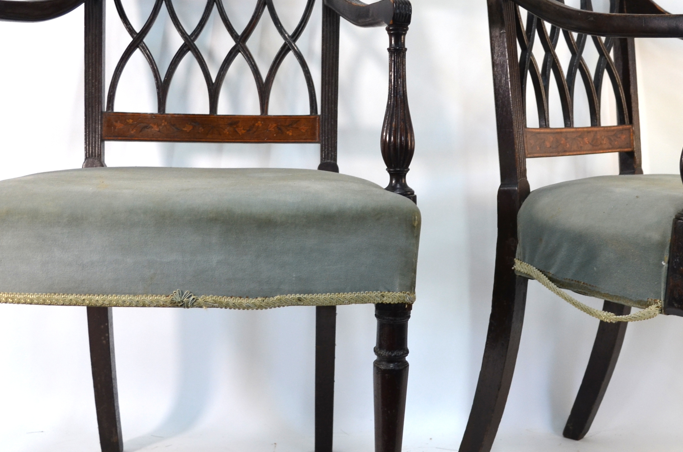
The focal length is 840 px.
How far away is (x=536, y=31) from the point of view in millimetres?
1635

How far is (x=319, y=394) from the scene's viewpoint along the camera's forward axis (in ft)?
5.53

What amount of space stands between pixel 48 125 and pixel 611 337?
1276 millimetres

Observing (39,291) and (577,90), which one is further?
(577,90)

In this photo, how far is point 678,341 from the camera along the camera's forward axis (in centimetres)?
190

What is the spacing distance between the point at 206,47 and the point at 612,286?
105 cm

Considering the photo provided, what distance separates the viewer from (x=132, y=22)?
182 centimetres

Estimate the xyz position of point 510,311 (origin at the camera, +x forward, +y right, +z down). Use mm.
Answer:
(1422, 291, 147)

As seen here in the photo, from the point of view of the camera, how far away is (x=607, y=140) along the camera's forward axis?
1.55 meters

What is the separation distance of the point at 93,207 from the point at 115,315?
0.85 metres

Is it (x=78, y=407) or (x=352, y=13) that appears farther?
(x=78, y=407)

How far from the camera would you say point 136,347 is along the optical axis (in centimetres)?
193

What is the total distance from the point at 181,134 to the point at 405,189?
1.71ft

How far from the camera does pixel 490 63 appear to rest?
6.11 feet

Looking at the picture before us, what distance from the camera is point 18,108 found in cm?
185

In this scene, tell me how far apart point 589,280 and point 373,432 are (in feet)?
2.27

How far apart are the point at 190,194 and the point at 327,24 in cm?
60

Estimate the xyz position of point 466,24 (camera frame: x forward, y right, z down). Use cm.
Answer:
(183, 27, -44)

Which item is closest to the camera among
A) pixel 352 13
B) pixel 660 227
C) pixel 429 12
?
pixel 660 227

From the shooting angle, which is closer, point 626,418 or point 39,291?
point 39,291

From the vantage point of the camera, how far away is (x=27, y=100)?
1850 mm

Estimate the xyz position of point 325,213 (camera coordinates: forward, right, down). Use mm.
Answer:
(1117, -20, -17)

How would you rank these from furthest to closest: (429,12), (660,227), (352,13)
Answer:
(429,12) → (352,13) → (660,227)
